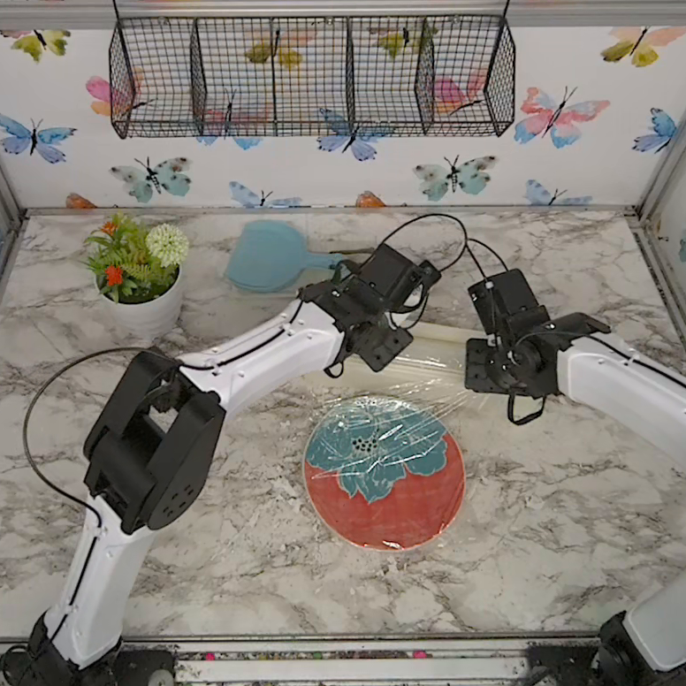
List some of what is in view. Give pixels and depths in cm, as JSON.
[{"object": "clear plastic wrap sheet", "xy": [381, 474], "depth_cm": 90.3}, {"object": "red plate with teal flower", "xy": [382, 476], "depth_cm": 90.3}, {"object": "potted plant in white pot", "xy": [136, 268], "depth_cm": 94.1}]
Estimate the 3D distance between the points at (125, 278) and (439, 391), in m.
0.47
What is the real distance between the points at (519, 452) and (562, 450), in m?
0.06
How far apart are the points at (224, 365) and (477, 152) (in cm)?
78.2
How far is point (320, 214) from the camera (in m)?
1.24
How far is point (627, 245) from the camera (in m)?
1.19
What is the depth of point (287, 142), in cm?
116.6
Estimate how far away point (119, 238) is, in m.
0.95
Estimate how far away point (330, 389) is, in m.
1.00
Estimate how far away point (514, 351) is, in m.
0.68
